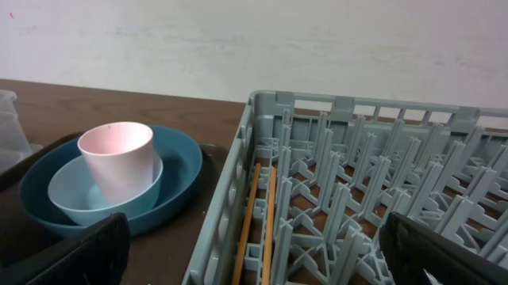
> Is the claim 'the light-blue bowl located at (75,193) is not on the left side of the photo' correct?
No
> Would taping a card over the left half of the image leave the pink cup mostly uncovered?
No
